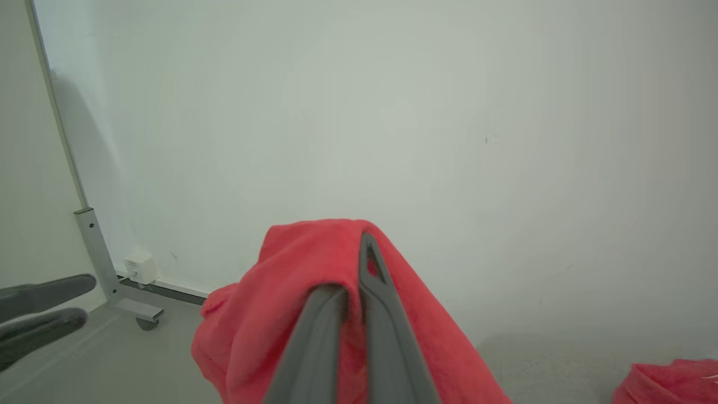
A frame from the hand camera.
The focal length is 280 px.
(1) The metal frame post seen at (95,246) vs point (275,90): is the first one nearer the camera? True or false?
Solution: False
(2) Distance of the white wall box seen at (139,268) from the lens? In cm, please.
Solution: It's 88.6 centimeters away.
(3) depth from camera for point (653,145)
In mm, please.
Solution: Maybe 437 millimeters.
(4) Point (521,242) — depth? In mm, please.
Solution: The depth is 563 millimeters.
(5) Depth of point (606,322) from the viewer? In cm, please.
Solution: The depth is 57.5 centimeters.
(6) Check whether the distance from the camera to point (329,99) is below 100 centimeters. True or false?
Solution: True
